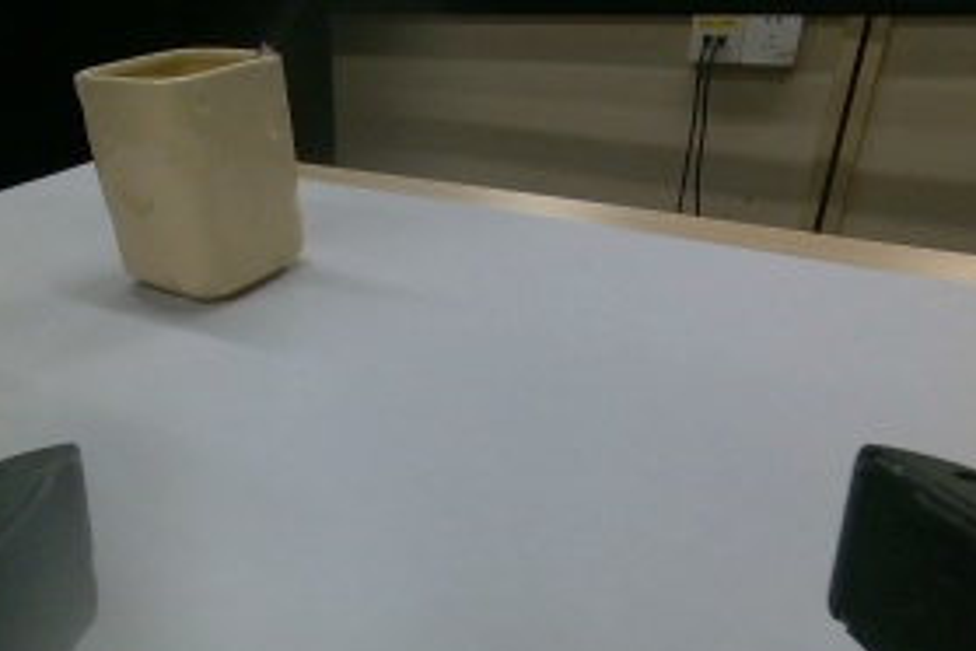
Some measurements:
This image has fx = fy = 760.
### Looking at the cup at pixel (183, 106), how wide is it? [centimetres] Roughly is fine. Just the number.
9

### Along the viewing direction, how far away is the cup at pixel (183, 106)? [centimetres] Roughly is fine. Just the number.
34

